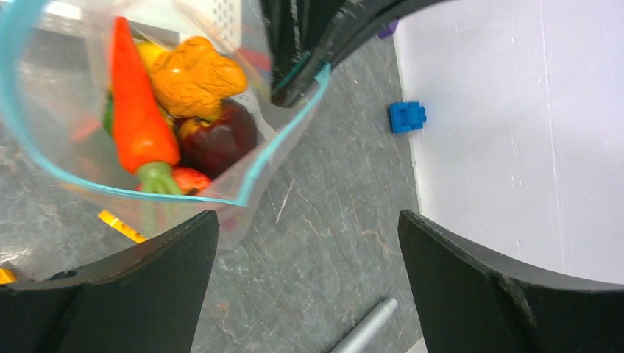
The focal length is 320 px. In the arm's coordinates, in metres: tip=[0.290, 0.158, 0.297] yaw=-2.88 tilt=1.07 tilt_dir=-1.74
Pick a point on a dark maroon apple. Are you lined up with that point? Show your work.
Dark maroon apple: at (217, 141)
Where the gripper would land if lowered vertically: (166, 198)
Error right in the image ≈ 0.008 m
Error up in the image ≈ 0.052 m
Image right, in the arm's axes = (cos(yaw), sin(yaw)) = (cos(-2.88), sin(-2.88)) = (-0.966, -0.259)
Image up, in the arm's axes = (-sin(yaw), cos(yaw)) = (0.259, -0.966)
Move = error right · image right + error up · image up = 0.008 · (-0.966, -0.259) + 0.052 · (0.259, -0.966) = (0.006, -0.052) m
Target = tip + move = (0.290, 0.158) + (0.006, -0.052) = (0.296, 0.106) m
Length of the move = √(0.006² + (-0.052)²) = 0.052 m
Lined up (within 0.02 m)? 0.052 ≥ 0.02, so no
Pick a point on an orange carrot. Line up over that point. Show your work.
Orange carrot: at (148, 151)
Where the gripper would land if lowered vertically: (166, 198)
Error right in the image ≈ -0.046 m
Error up in the image ≈ 0.039 m
Image right, in the arm's axes = (cos(yaw), sin(yaw)) = (cos(-2.88), sin(-2.88)) = (-0.966, -0.259)
Image up, in the arm's axes = (-sin(yaw), cos(yaw)) = (0.259, -0.966)
Move = error right · image right + error up · image up = -0.046 · (-0.966, -0.259) + 0.039 · (0.259, -0.966) = (0.055, -0.026) m
Target = tip + move = (0.290, 0.158) + (0.055, -0.026) = (0.345, 0.132) m
Length of the move = √(0.055² + (-0.026)²) = 0.061 m
Lined up already (within 0.02 m)? 0.061 ≥ 0.02, so no
